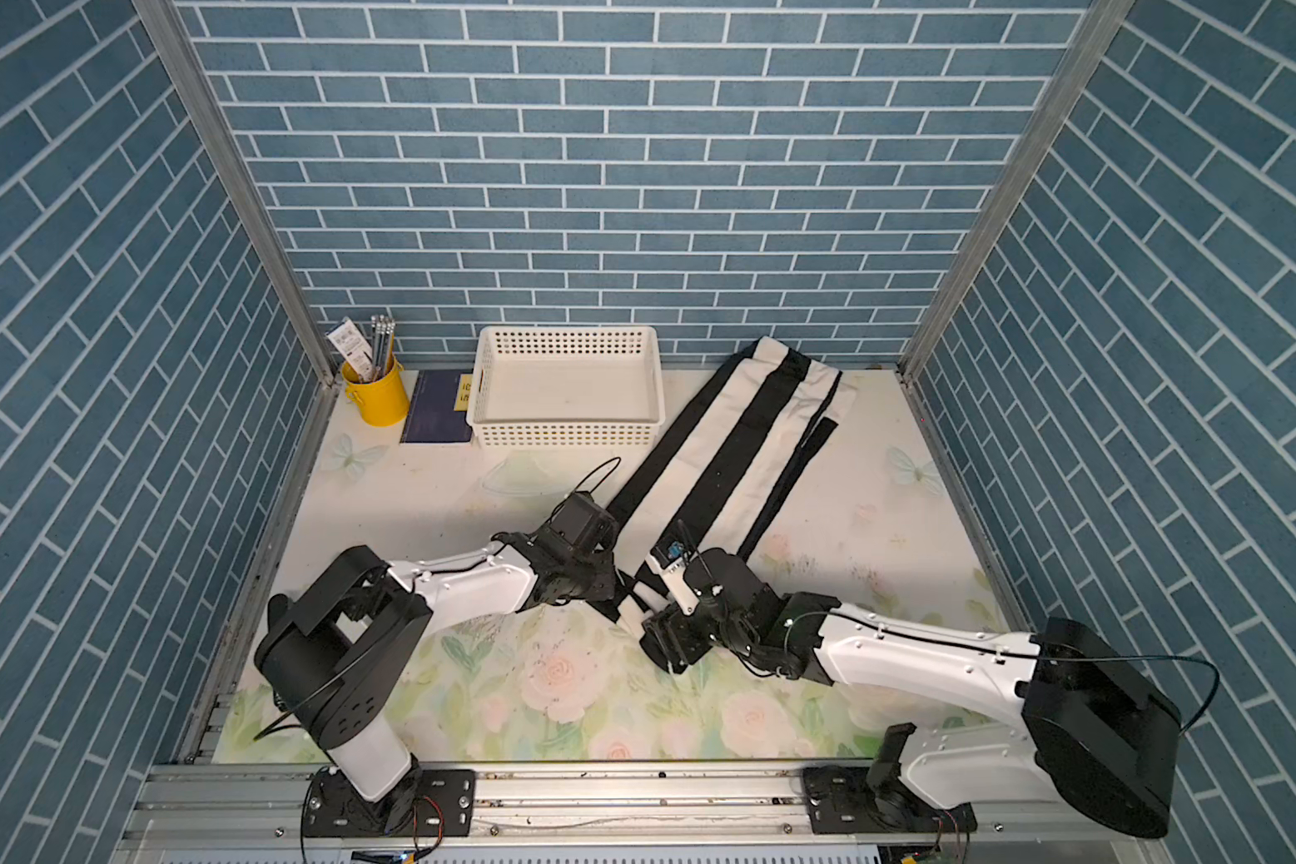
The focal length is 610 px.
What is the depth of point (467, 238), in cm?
104.6
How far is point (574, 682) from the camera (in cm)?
84.8
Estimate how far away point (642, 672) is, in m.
0.851
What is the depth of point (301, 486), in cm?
106.3
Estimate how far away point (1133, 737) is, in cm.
44.3
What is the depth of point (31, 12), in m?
0.613
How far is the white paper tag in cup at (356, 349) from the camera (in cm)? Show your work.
True size ≈ 10.2 cm
Endpoints: (337, 324), (374, 374)
Size in the image = √((374 − 337)² + (374 − 324)²) = 62 px
Distance from the camera = focal length × true size / size in the image = 610 × 10.2 / 62 = 100.4 cm
